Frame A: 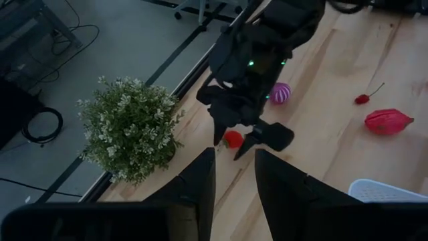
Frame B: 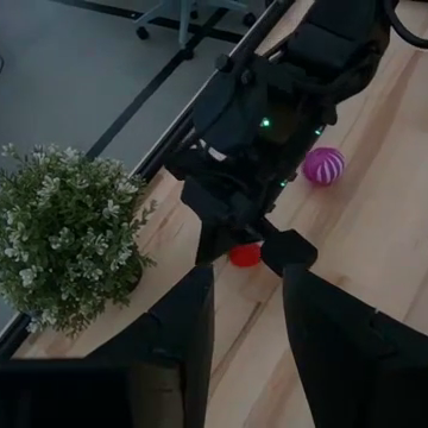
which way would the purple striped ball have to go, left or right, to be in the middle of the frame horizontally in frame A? left
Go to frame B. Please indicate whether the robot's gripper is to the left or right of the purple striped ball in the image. left
